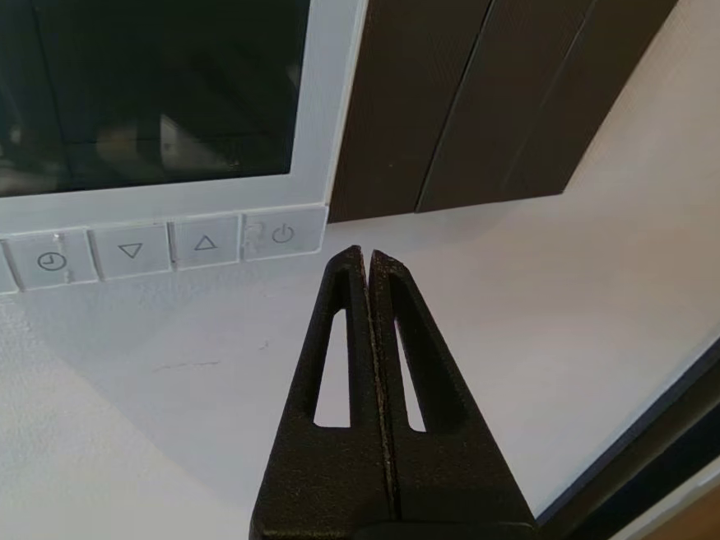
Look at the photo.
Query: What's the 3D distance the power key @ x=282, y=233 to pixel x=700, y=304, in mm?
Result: Approx. 295 mm
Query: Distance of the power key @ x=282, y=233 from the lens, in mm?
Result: Approx. 125 mm
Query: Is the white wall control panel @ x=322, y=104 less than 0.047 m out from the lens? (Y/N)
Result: N
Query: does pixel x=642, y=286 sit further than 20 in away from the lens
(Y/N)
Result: N
